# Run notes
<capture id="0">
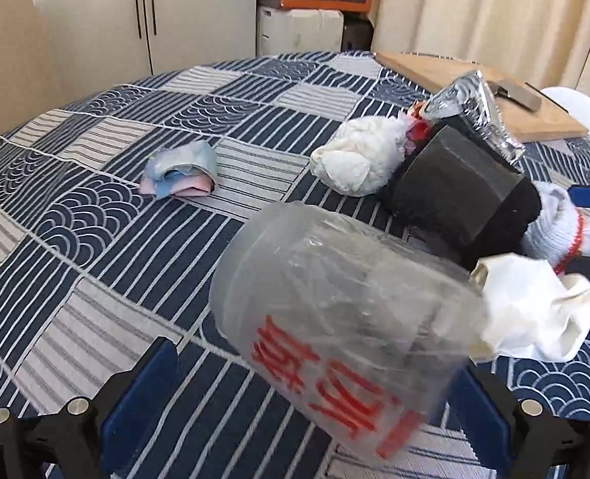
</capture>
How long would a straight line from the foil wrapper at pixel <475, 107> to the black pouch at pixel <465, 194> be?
~2.6 inches

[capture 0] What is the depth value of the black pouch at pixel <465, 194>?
~5.2 inches

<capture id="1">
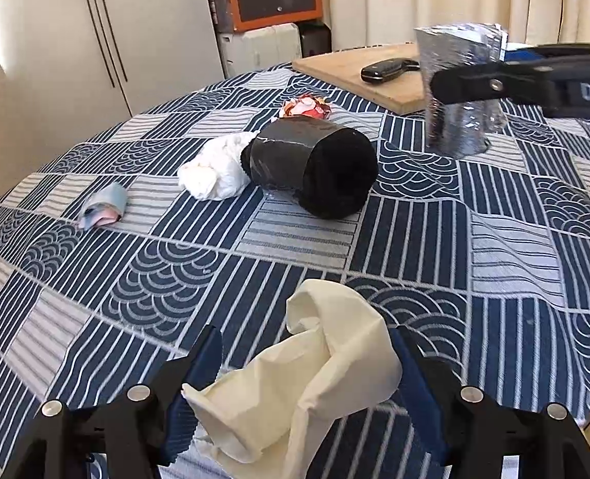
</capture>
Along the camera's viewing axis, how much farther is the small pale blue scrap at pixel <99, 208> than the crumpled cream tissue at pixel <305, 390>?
~5.9 inches

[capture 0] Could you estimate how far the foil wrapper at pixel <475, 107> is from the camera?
~6.0 inches

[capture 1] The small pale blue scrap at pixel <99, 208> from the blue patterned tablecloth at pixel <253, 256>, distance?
~5.7 inches

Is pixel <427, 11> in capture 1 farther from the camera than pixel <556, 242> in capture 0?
yes

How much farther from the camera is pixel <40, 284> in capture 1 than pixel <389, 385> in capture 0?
5.4 inches

